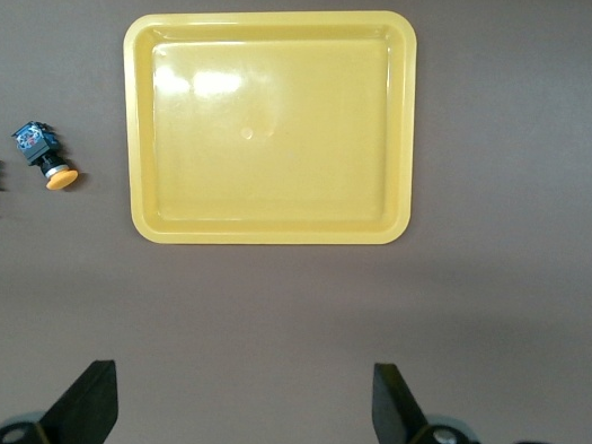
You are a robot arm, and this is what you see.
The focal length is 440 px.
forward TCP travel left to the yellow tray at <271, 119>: 38.4 cm
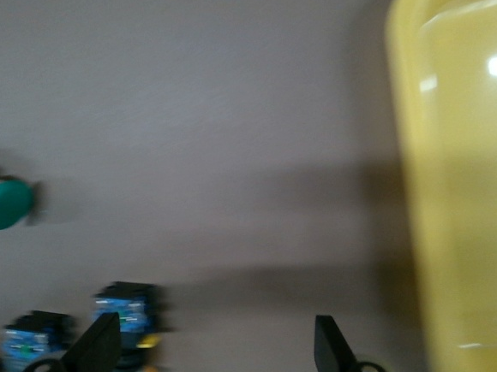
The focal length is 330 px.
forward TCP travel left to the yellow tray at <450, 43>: 4.4 cm
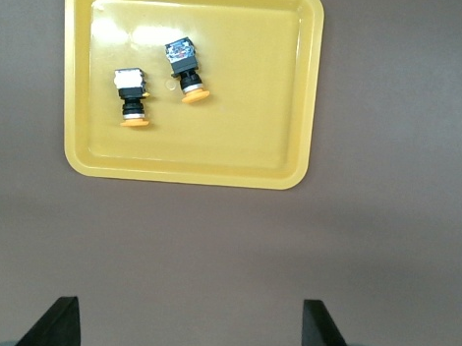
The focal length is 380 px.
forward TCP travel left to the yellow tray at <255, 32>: 37.7 cm
